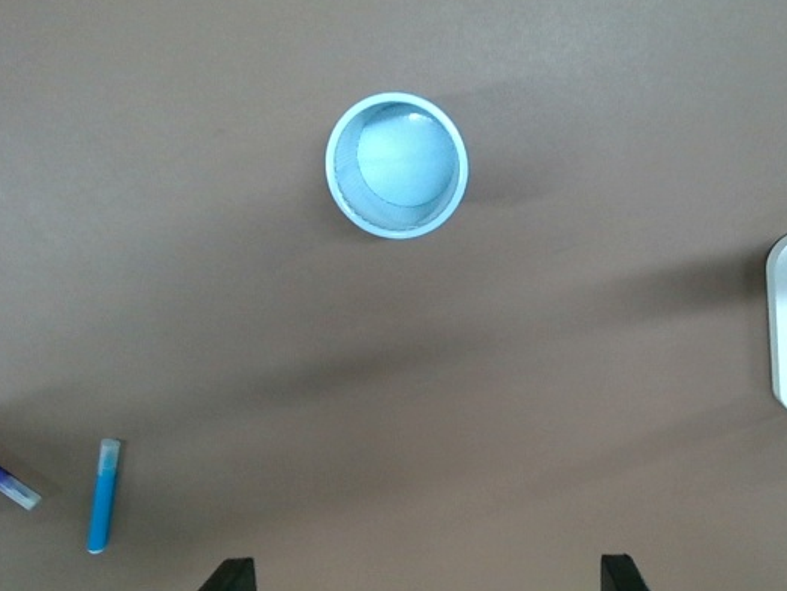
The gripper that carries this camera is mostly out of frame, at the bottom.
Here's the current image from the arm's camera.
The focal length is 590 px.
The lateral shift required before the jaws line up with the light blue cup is 4.2 cm to the left.
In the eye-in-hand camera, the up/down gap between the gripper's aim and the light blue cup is 18.4 cm up.
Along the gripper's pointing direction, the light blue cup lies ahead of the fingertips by 30.9 cm.
